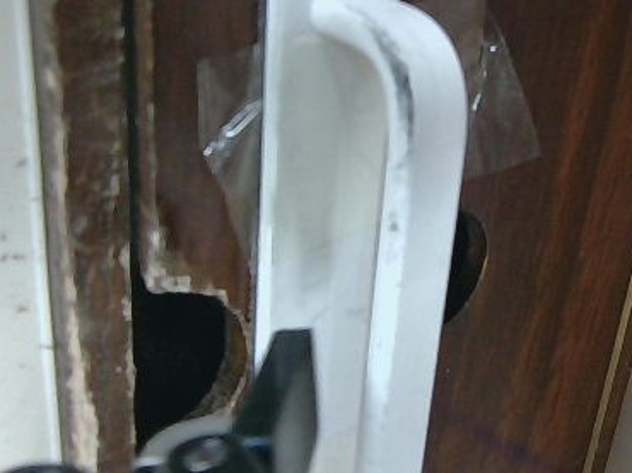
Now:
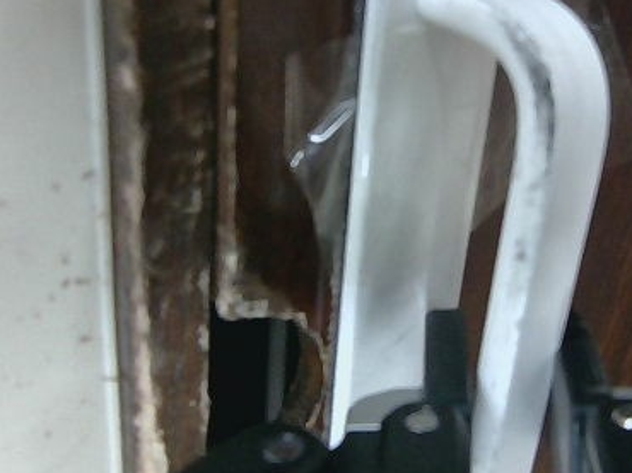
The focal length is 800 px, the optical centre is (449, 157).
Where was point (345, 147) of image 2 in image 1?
[255, 141]
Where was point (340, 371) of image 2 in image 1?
[259, 348]
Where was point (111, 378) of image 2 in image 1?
[47, 346]
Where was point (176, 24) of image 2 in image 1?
[91, 34]
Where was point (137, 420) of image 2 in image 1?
[69, 383]
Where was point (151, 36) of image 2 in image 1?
[69, 44]
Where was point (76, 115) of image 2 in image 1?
[9, 111]
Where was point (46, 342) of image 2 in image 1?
out of view
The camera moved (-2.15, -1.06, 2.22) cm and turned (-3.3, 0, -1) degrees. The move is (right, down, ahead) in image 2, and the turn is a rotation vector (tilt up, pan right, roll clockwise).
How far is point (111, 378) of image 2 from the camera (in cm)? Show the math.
Match in image 1: (47, 346)
Lens distortion: small
Corrected for the turn = (47, 346) rotated by (3.3, 0, 1) degrees = (49, 291)
Shift in y = 291 − 378 = -87 px
Pixels from centre = 291 − 157 = 134 px
Depth = (focal length × move down − pixels from centre × move ahead) ÷ shift = (800 × (-1.06) − 134 × 2.22) ÷ (-87) = (-848 − 297.48) ÷ (-87) = -1145.48 ÷ (-87) = 13.2 cm
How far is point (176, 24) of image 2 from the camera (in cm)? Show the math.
Match in image 1: (91, 34)
Lens distortion: small
Corrected for the turn = (91, 34) rotated by (3.3, 0, 1) degrees = (90, -20)
Shift in x = 90 − 176 = -86 px
Pixels from centre = 90 − 449 = -359 px
Depth = (focal length × move right − pixels from centre × move ahead) ÷ shift = (800 × (-2.15) − (-359) × 2.22) ÷ (-86) = (-1720 − (-796.98)) ÷ (-86) = -923.02 ÷ (-86) = 10.7 cm
